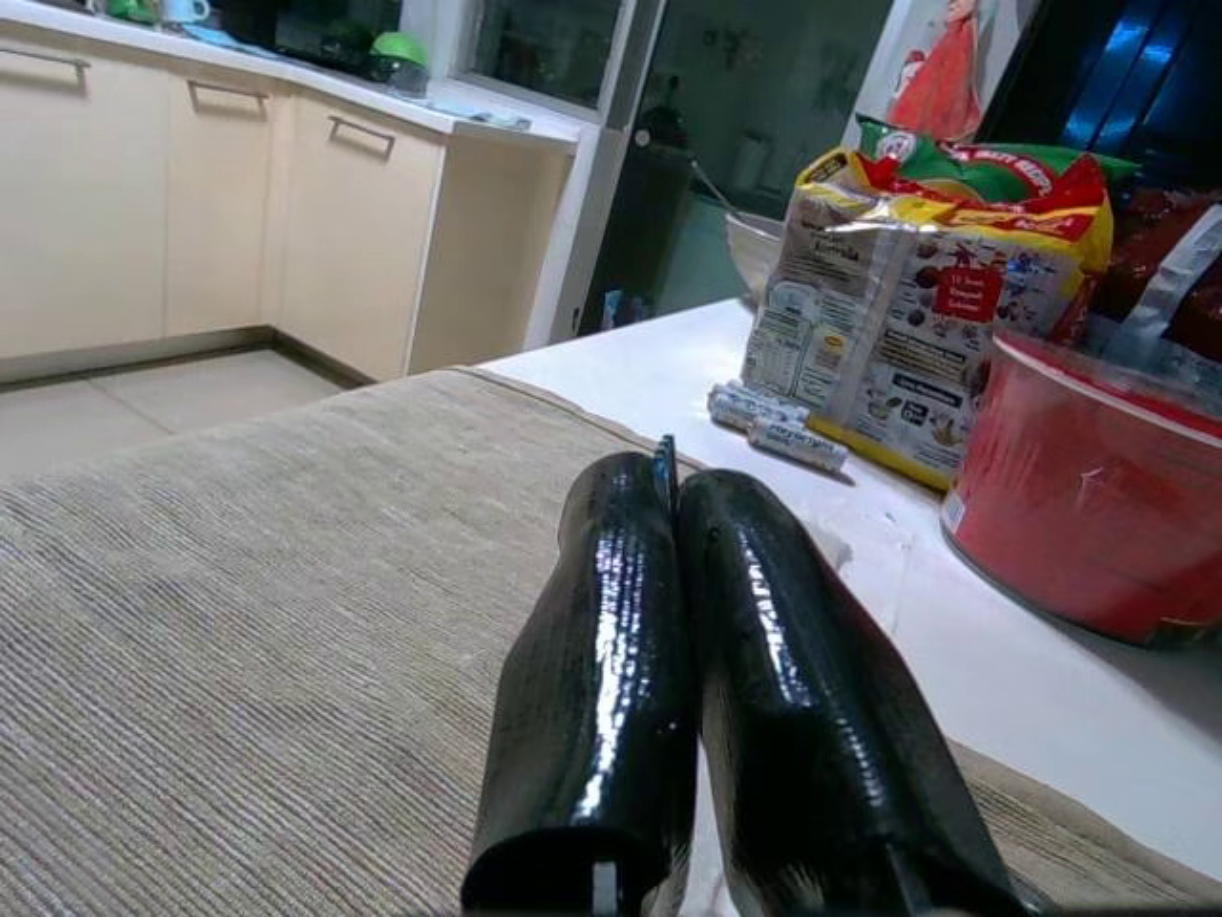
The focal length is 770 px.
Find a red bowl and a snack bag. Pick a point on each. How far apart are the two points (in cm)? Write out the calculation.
Red bowl: pixel (1083, 505), depth ≈ 27.8 cm
Snack bag: pixel (898, 276), depth ≈ 37.8 cm
Gap in the image plane ≈ 11.0 cm
Depth gap = 37.8 - 27.8 = 10.0 cm
Distance = √(gap in the image plane² + depth gap²) = √(11.0² + 10.0²) = 14.9 cm
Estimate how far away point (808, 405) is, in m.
0.421
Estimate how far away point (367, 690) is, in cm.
16.6
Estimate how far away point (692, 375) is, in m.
0.452
